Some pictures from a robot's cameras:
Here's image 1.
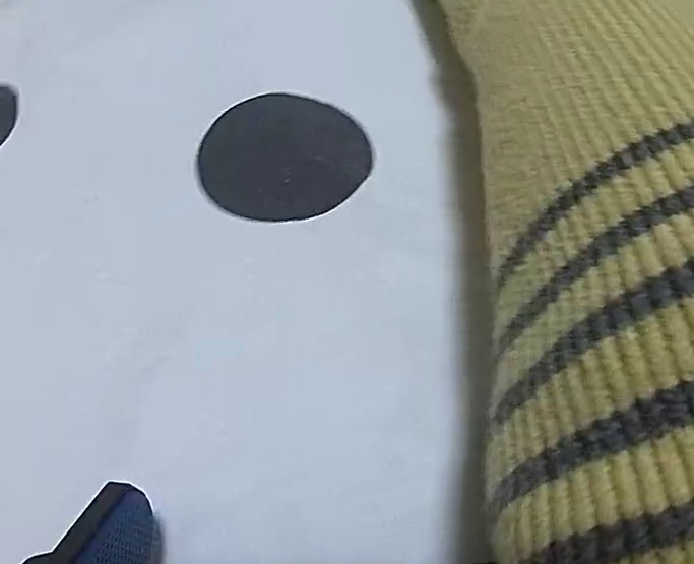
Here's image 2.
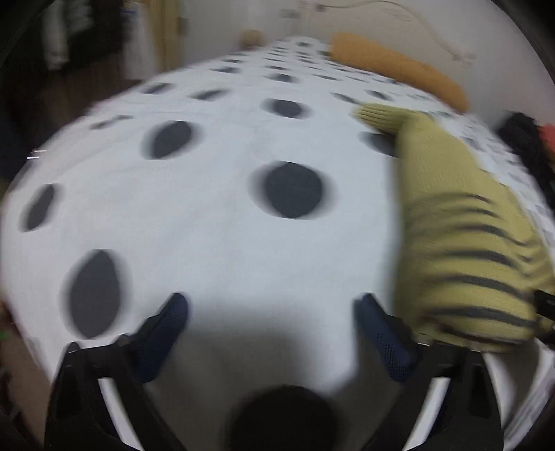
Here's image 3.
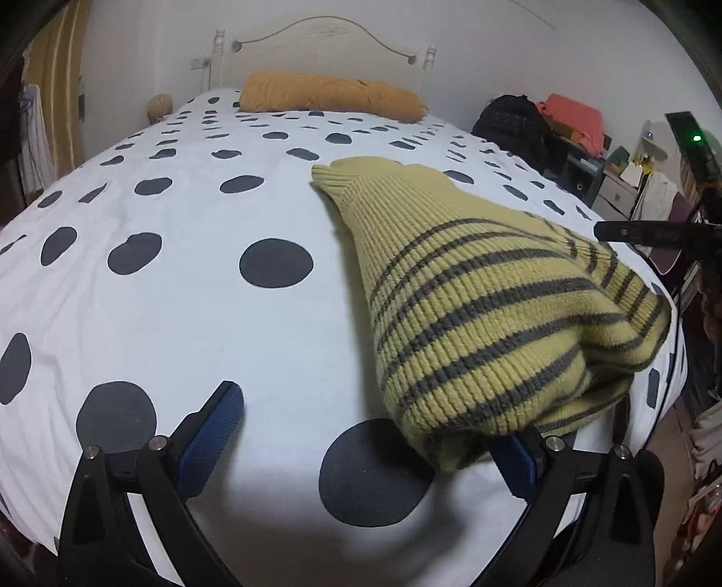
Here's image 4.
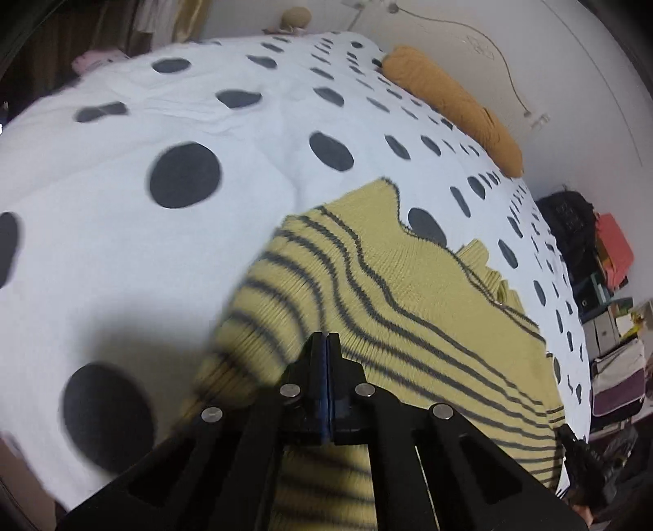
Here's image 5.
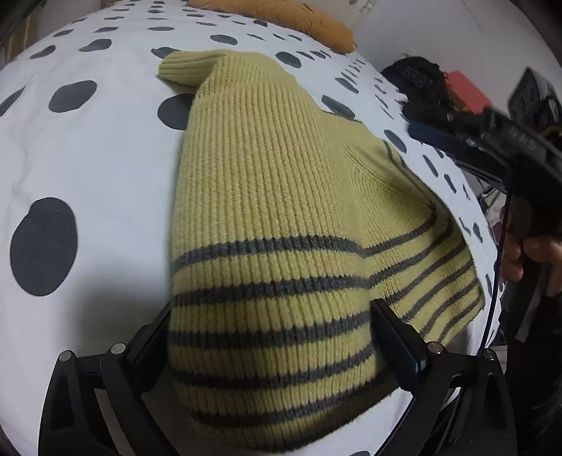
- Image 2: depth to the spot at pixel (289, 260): 12.2 centimetres
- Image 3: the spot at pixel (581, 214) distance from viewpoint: 52.6 centimetres
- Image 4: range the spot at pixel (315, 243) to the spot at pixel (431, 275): 10.8 centimetres
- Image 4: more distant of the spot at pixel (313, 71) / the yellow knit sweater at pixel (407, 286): the spot at pixel (313, 71)
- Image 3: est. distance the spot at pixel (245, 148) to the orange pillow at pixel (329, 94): 82.8 centimetres
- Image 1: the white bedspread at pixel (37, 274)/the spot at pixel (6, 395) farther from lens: the white bedspread at pixel (37, 274)
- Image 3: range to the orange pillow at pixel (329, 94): 95.7 centimetres
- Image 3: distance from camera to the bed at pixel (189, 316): 15.1 centimetres
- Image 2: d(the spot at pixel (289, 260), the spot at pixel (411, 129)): 20.6 centimetres
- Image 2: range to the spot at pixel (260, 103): 26.4 centimetres
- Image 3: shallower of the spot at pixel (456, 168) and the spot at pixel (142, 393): the spot at pixel (142, 393)
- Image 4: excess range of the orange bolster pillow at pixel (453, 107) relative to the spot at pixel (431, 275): 60.2 centimetres
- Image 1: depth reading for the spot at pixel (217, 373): 14.6 centimetres
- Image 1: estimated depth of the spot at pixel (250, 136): 19.8 centimetres
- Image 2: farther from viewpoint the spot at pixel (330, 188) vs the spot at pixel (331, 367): the spot at pixel (330, 188)
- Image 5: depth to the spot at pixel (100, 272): 7.9 centimetres
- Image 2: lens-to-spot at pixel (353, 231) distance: 13.8 centimetres
